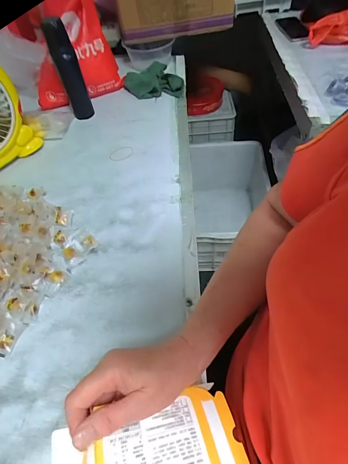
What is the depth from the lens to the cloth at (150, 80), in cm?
80.8
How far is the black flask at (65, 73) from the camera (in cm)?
69.0
